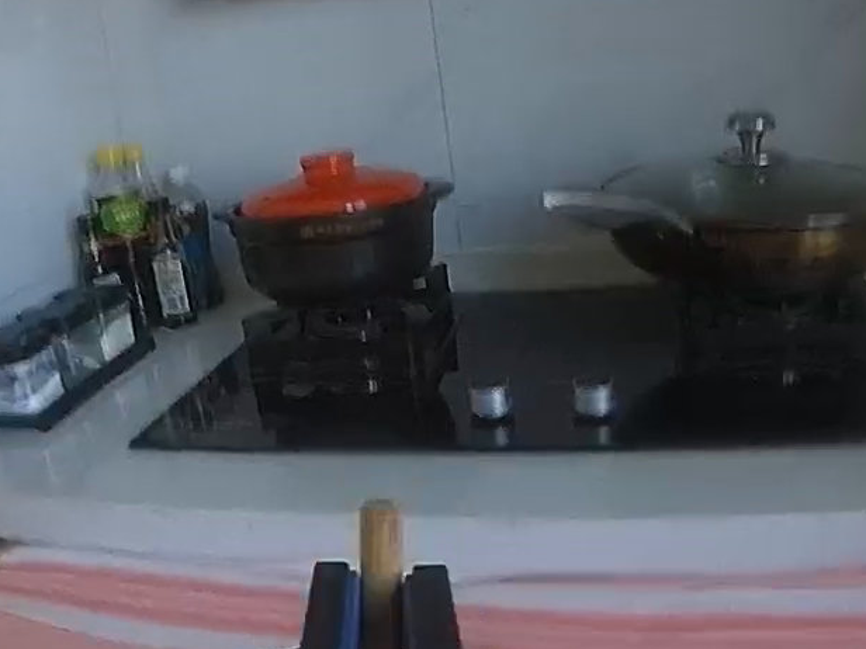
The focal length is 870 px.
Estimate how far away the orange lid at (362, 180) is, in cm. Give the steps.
Actual span ≈ 15.4 cm
Edges: (270, 187), (419, 176)
Span in pixels = √((419 − 270)² + (187 − 176)²) = 149 px
Depth = focal length × actual span ÷ span in pixels = 870 × 15.4 ÷ 149 = 89.9 cm
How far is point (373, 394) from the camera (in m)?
0.831
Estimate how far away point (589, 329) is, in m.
0.907
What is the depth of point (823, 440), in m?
0.615
